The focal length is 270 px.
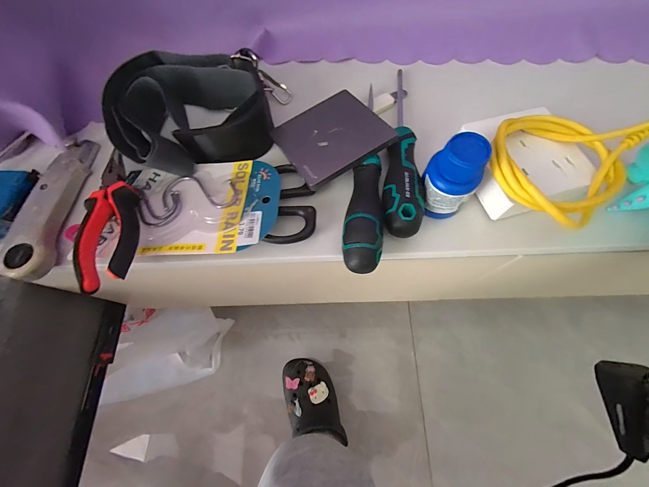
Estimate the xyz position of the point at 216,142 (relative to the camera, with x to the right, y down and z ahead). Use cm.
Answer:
(-9.9, -9.2, 25.0)

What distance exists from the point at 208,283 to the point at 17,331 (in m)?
0.192

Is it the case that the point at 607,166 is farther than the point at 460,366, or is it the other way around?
the point at 460,366

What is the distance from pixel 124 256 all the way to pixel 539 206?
31.2cm

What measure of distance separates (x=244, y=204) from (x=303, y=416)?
46.4cm

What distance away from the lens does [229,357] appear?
2.108 ft

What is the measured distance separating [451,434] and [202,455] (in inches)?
20.97

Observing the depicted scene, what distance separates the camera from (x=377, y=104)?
287 millimetres

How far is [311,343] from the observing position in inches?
26.16

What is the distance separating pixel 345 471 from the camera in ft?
0.964

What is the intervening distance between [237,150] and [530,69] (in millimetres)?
336

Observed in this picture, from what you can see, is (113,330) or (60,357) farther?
(113,330)

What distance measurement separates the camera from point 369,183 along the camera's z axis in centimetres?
23.4

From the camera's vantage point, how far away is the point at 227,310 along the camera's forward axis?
68.0 centimetres

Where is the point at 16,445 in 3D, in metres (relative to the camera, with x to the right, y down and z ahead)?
(-0.329, 0.215, 0.292)

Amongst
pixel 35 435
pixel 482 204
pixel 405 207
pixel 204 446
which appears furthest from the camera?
pixel 204 446

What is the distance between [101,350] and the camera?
39.0 cm

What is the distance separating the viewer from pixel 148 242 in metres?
0.233

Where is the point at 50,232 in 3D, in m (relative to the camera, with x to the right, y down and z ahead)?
(-0.245, -0.010, 0.245)

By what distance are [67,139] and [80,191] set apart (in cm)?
5.7

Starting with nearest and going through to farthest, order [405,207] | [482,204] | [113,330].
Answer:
[405,207] → [482,204] → [113,330]

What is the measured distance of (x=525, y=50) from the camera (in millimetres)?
326

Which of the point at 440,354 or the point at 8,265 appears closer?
the point at 8,265
